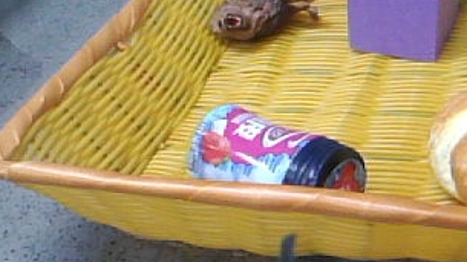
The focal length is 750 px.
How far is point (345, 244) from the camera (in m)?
0.328
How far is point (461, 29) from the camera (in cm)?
52.1
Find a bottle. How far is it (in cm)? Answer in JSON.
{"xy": [239, 146], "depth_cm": 35.8}
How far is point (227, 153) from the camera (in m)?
0.359
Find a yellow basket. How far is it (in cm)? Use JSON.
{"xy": [100, 141], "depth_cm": 41.0}
